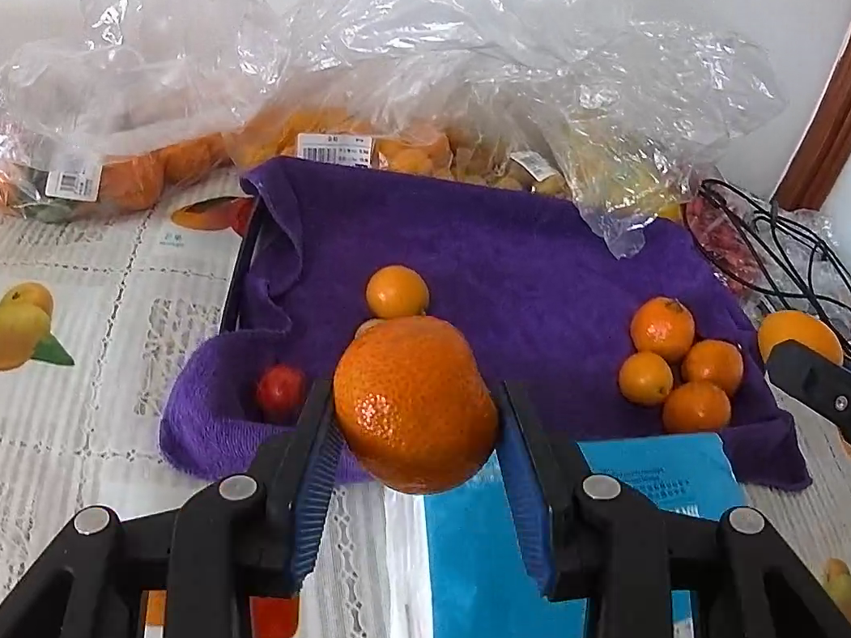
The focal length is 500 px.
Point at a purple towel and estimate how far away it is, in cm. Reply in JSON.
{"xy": [513, 269], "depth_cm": 34.6}
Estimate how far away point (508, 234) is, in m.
0.370
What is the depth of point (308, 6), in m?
0.250
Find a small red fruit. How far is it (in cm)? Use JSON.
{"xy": [279, 393], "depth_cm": 21.1}
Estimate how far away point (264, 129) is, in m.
0.326
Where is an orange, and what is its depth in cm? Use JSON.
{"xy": [414, 407], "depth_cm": 10.1}
